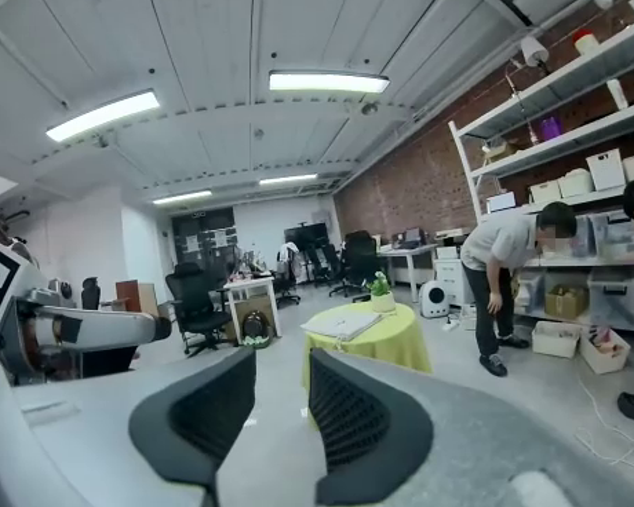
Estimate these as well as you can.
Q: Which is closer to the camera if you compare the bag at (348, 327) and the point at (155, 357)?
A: the bag at (348, 327)
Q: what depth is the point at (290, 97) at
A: roughly 218.4 cm
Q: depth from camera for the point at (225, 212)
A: roughly 474.5 cm
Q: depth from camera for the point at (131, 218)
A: roughly 293.8 cm
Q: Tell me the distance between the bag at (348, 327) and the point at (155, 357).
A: roughly 257.7 cm
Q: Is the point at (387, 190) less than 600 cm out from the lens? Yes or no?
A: yes
